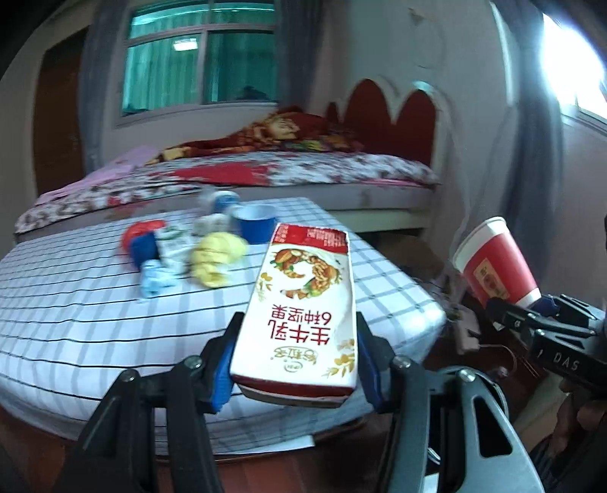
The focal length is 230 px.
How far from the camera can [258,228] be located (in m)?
0.381

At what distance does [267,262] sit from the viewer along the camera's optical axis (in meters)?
0.130

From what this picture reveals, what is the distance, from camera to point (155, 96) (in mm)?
1454

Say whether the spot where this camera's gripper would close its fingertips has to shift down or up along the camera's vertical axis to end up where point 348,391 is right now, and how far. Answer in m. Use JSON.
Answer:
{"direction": "down", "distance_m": 0.018}

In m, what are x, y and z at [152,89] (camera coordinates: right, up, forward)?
(-1.336, 1.567, 1.409)

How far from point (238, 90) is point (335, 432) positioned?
8.087ft

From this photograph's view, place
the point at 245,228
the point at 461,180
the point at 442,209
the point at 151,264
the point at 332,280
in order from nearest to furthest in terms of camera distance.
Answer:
the point at 332,280
the point at 151,264
the point at 245,228
the point at 461,180
the point at 442,209

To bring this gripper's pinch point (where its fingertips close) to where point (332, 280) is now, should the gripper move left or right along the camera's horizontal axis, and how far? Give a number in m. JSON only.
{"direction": "right", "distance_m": 0.020}

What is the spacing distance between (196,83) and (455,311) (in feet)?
8.198

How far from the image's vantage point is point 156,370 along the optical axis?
17.2cm

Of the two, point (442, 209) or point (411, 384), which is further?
point (442, 209)

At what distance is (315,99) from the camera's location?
1.826m

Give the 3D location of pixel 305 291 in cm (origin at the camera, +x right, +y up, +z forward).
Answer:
(0.4, -1.7, 11.6)

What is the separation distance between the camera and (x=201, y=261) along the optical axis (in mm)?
292

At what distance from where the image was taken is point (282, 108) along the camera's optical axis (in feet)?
5.287

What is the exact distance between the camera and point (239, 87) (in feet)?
5.642

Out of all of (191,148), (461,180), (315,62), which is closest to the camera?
(461,180)

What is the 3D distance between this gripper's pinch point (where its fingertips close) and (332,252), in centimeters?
4.5

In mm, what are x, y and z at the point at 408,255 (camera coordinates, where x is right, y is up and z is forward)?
(557, 17, 1060)

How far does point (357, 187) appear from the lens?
0.789 meters

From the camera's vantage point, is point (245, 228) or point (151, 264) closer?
point (151, 264)

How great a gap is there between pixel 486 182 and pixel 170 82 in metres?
2.464

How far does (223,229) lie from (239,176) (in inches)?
13.13

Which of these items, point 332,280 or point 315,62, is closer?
point 332,280

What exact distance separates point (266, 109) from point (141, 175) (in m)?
1.621

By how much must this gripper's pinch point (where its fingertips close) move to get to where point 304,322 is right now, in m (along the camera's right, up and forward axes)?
(0.004, 0.006, -0.029)

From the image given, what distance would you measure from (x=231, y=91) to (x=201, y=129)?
492 mm
